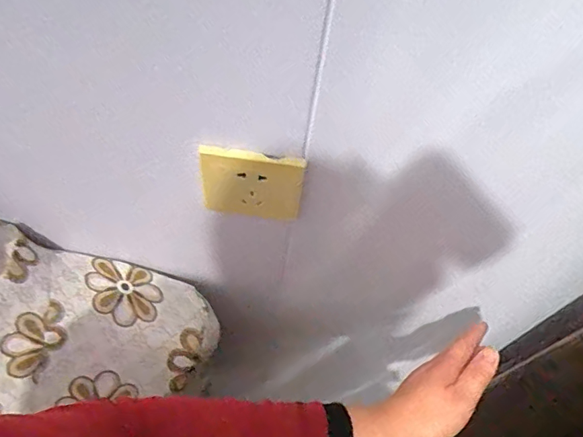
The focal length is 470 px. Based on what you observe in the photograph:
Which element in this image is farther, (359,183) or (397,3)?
(359,183)

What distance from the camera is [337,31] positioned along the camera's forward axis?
0.276m

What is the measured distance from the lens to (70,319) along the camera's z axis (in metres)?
0.496

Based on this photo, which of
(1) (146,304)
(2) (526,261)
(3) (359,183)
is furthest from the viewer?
(1) (146,304)

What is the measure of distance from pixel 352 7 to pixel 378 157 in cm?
12.1

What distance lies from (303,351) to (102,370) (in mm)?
299

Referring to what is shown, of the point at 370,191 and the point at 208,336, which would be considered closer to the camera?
the point at 370,191

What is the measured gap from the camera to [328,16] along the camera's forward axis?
0.872ft

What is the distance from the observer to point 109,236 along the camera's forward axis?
544 millimetres

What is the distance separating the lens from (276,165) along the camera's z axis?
0.368 m

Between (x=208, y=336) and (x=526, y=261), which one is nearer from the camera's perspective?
(x=526, y=261)

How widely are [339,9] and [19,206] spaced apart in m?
0.400

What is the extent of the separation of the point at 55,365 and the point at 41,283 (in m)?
0.085

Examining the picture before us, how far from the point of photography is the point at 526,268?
48.4cm

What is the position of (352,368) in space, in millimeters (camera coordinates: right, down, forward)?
(91, 222, 704)

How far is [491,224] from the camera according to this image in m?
0.432

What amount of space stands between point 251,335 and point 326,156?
397 millimetres

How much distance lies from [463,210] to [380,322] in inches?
10.46

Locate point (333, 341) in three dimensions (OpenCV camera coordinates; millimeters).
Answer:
(60, 178, 686)

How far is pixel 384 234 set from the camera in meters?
0.468

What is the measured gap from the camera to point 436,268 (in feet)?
1.689

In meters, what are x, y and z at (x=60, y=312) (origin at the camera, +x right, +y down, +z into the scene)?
(-0.241, 0.099, 0.493)

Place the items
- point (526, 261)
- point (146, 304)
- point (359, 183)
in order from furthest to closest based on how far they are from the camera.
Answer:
point (146, 304) → point (526, 261) → point (359, 183)
